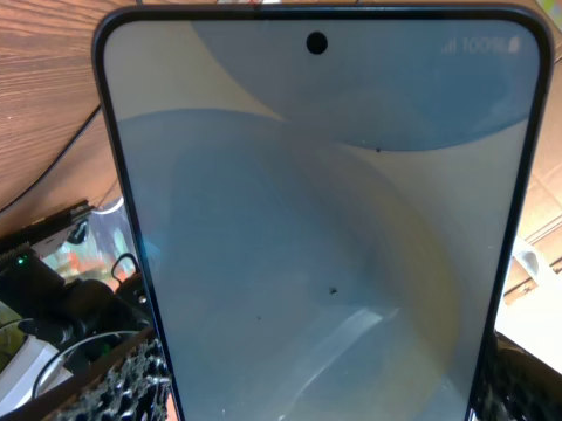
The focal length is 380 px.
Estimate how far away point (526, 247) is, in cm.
92.9
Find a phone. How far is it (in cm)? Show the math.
Position in the image: (322, 128)
Edges: (129, 213), (519, 213)
Size in the image = 519 − 129 = 390 px
True size ≈ 7.4 cm
Depth = focal length × true size / size in the image = 380 × 7.4 / 390 = 7.2 cm
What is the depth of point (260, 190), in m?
0.07
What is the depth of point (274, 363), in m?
0.09
